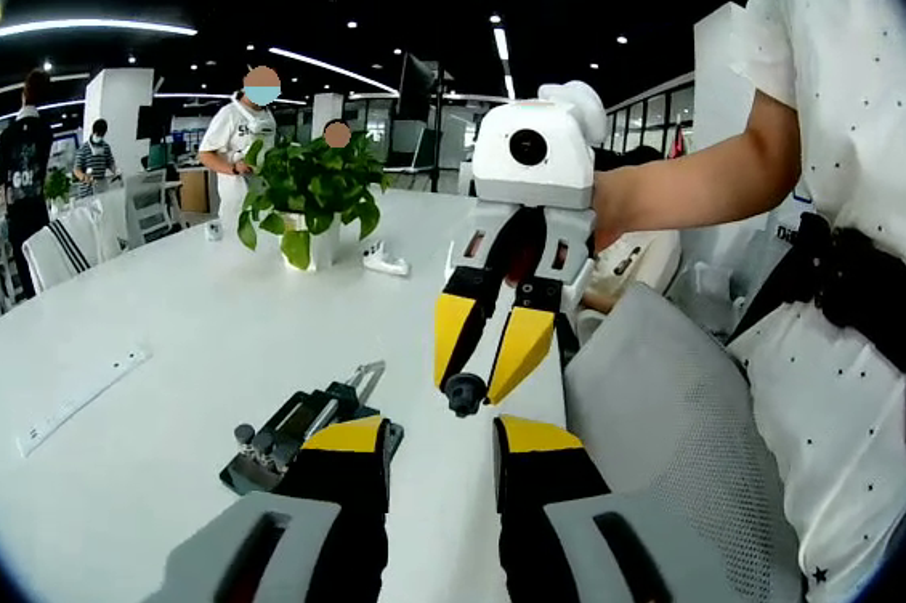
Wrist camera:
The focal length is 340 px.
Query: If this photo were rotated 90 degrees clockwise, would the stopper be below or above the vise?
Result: Below.
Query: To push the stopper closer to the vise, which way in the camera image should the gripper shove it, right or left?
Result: Left.
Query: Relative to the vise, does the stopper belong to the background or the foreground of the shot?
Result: The foreground.
